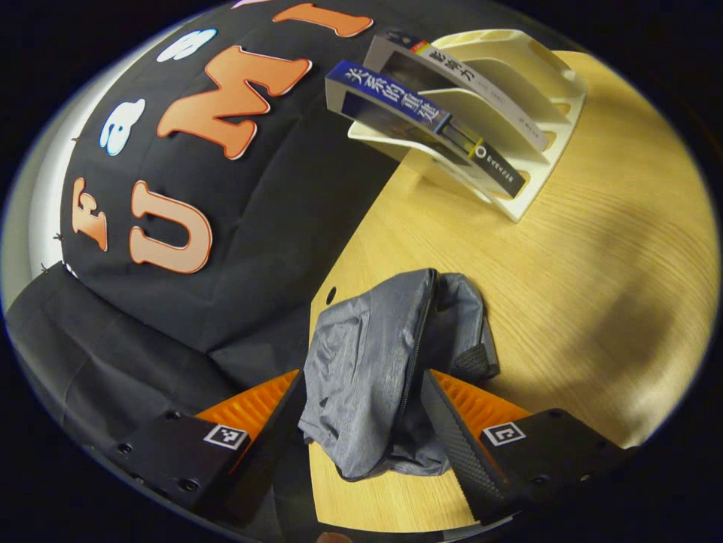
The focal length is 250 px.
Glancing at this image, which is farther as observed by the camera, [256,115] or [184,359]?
[184,359]

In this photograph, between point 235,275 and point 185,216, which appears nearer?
point 185,216

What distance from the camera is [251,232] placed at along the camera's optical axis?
2.152ft

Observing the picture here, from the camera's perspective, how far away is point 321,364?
1.315ft

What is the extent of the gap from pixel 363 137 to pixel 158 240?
73.3 cm

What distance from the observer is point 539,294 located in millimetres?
165

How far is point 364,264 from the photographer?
54.4 cm

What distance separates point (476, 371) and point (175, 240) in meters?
0.834

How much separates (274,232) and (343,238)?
0.214m

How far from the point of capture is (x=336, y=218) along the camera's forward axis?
70.5cm

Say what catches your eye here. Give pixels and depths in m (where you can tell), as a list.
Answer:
- blue-spined book (419,113): 0.172 m
- pale-spined book (464,75)
- grey schoolbag (367,361)
- cream bookshelf (540,113)
- wooden table (592,265)

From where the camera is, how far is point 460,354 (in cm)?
17.6

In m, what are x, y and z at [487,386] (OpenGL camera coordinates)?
(0.108, -0.110, -0.163)

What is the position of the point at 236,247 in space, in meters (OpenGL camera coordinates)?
(-0.387, 0.085, -0.672)

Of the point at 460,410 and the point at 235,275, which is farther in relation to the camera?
the point at 235,275

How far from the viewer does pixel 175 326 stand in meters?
0.771

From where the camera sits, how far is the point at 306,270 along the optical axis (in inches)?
30.75

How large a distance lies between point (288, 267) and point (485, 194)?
26.34 inches
